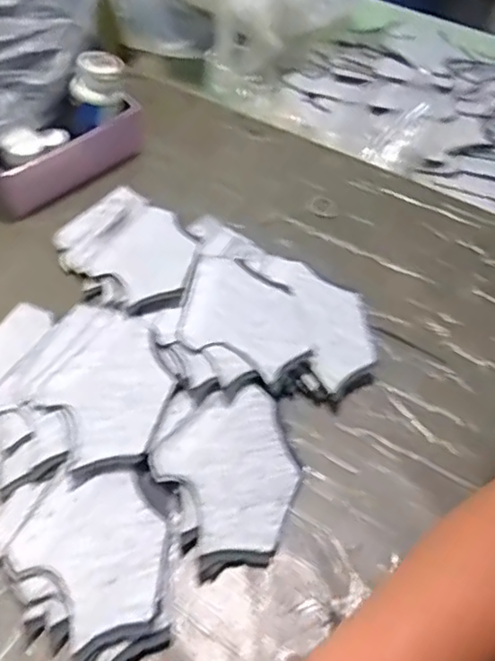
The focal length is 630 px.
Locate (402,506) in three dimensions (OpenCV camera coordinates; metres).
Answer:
(0.114, 0.131, 0.477)

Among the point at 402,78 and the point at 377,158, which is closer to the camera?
the point at 377,158

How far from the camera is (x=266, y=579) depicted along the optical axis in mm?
431

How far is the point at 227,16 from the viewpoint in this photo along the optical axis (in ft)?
2.486

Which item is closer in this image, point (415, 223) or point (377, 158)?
point (415, 223)

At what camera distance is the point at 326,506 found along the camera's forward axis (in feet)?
1.559

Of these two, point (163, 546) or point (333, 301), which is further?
point (333, 301)

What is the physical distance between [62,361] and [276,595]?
250 millimetres

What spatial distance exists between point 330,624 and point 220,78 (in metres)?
0.611

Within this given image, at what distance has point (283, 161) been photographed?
2.311 ft

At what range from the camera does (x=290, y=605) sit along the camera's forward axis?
42.3 centimetres

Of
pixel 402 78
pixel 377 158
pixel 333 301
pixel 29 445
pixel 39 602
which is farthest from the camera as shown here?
pixel 402 78

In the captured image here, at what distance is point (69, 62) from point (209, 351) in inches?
12.78

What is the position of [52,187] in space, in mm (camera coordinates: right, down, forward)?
(-202, -148, 632)

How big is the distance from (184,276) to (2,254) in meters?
0.194

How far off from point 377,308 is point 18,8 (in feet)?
1.437

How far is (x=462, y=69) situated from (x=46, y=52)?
57.0cm

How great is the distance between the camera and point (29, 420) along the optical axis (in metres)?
0.487

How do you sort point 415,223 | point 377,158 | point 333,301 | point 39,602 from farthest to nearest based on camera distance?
point 377,158 > point 415,223 > point 333,301 > point 39,602

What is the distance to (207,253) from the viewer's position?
0.583m

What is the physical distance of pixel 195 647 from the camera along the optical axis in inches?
16.03

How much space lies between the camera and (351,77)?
862mm

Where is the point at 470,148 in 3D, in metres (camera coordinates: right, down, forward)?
(0.272, -0.223, 0.798)
